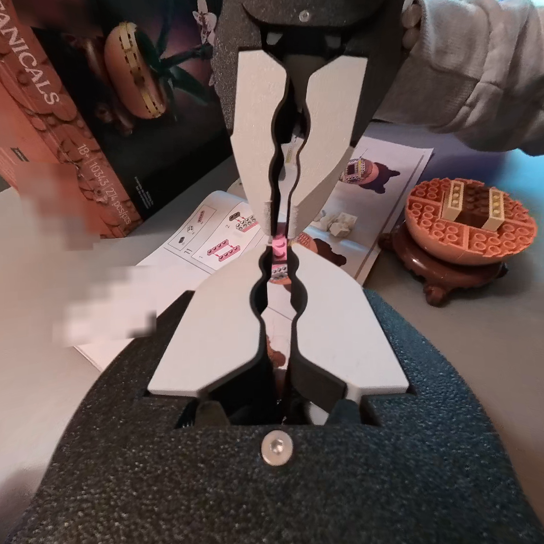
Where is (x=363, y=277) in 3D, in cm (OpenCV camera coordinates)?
(7.4, 0.3, 21.1)

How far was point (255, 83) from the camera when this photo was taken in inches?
5.14

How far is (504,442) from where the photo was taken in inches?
5.74

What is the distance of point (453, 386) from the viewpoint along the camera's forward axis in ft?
0.208

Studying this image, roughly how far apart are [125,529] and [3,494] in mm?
173

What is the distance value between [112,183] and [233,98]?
15.1 centimetres

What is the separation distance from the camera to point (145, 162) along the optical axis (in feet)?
0.801

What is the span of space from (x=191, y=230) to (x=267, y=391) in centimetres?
16.4

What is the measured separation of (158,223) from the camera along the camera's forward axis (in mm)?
268

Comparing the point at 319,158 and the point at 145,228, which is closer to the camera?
the point at 319,158

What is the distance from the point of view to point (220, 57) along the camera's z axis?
0.433ft

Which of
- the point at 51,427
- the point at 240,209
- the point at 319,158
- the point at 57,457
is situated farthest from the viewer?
the point at 240,209

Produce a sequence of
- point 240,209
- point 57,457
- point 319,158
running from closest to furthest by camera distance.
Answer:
1. point 57,457
2. point 319,158
3. point 240,209

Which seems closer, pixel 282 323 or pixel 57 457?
pixel 57 457

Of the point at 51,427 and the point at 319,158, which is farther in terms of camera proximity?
the point at 51,427

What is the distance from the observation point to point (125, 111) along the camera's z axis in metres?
0.211

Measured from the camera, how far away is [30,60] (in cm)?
15.6

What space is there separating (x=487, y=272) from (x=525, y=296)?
0.049m

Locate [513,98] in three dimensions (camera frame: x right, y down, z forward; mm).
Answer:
(187, -136, 197)

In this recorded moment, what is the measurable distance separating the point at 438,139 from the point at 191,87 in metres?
0.318

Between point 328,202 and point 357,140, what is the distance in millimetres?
151

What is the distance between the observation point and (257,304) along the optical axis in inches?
3.88

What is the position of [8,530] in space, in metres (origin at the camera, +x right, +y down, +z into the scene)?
(-0.129, 0.126, 0.136)
